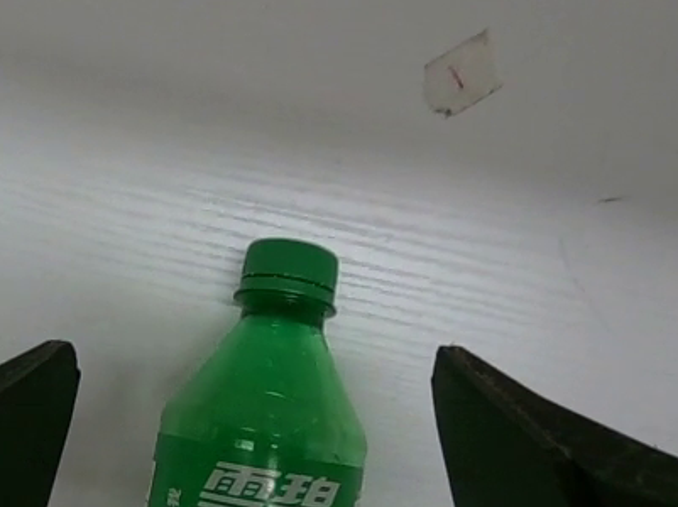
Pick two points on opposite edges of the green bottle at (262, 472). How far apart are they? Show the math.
Physical size ≈ 5.7 cm
Edges: (156, 453), (359, 491)
Apparent size = √((359 - 156)² + (491 - 453)²) = 207 px
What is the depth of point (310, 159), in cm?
23.1
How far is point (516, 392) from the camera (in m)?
0.110
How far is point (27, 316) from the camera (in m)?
0.223
